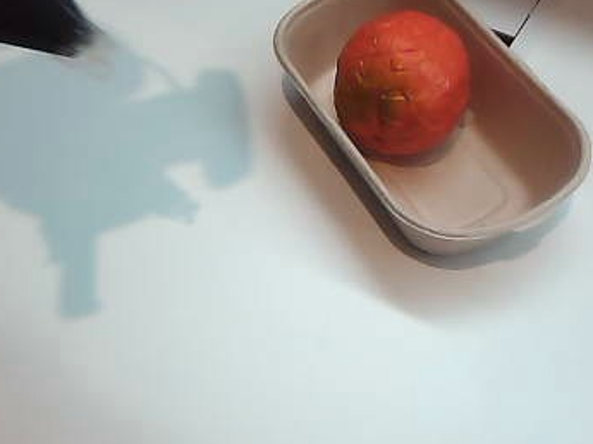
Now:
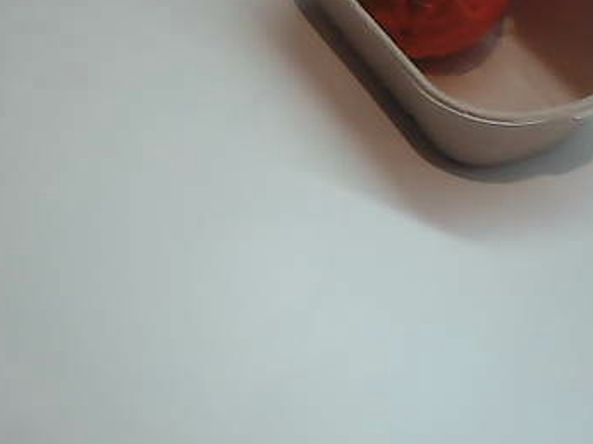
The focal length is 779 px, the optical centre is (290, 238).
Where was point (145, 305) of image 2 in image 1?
[168, 390]
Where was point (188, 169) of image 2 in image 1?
[197, 263]
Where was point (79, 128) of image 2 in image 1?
[104, 225]
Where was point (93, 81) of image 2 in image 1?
[113, 179]
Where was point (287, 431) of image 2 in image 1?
out of view
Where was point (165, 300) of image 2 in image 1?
[184, 385]
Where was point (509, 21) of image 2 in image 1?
[470, 113]
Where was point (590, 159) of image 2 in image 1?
[535, 245]
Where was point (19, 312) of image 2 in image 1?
[66, 399]
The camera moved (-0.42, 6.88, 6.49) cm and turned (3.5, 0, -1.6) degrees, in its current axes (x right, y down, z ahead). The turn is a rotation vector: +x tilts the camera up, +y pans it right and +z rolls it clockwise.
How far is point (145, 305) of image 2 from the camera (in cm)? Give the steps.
Match in image 1: (168, 390)
Lens distortion: small
Without the rotation = (168, 390) rotated by (-3.5, 0, 1.6) degrees = (161, 437)
Parallax in y = 437 - 305 = 132 px
Pixels from centre = 437 - 238 = 199 px
Depth = (focal length * move down - pixels from centre * move ahead) / parallax = (779 * 6.88 - 199 * 6.49) / 132 = (5359.52 - 1291.51) / 132 = 4068.01 / 132 = 30.8 cm
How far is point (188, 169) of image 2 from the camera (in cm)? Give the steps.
Match in image 1: (197, 263)
Lens distortion: small
Without the rotation = (197, 263) rotated by (-3.5, 0, 1.6) degrees = (195, 308)
Parallax in y = 308 - 169 = 139 px
Pixels from centre = 308 - 238 = 70 px
Depth = (focal length * move down - pixels from centre * move ahead) / parallax = (779 * 6.88 - 70 * 6.49) / 139 = (5359.52 - 454.3) / 139 = 4905.22 / 139 = 35.3 cm
